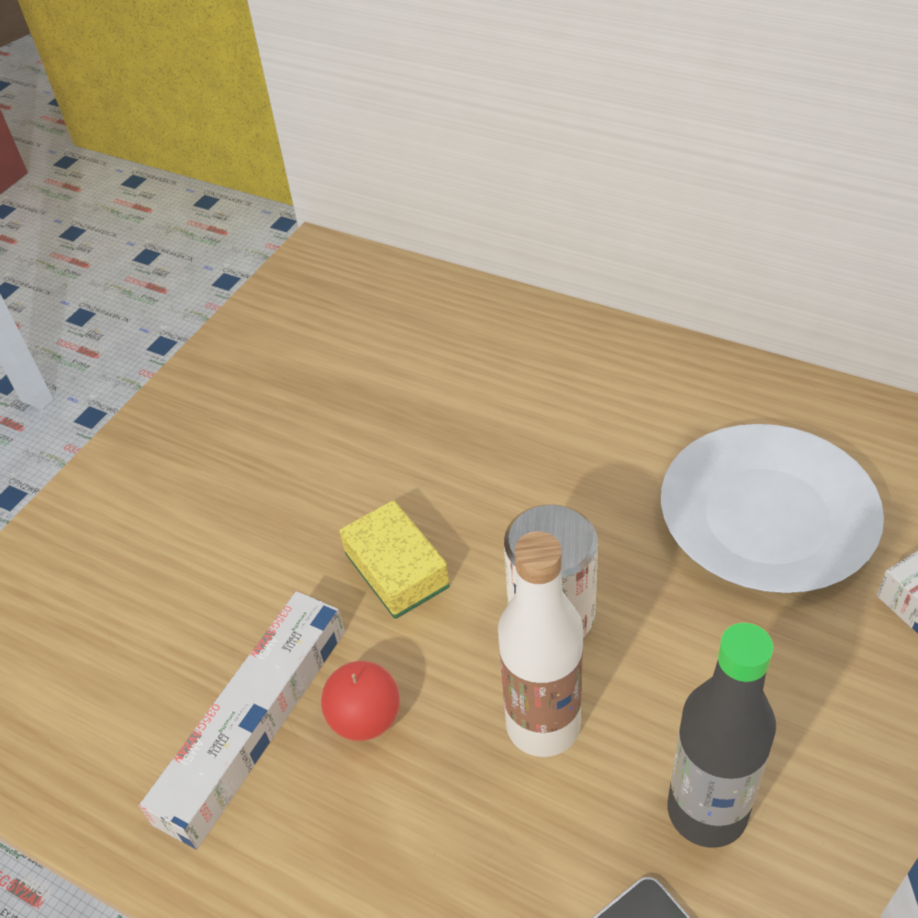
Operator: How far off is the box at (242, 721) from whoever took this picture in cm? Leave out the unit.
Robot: 84.1
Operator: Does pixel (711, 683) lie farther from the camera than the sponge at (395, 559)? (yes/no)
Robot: No
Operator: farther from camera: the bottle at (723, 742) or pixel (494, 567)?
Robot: pixel (494, 567)
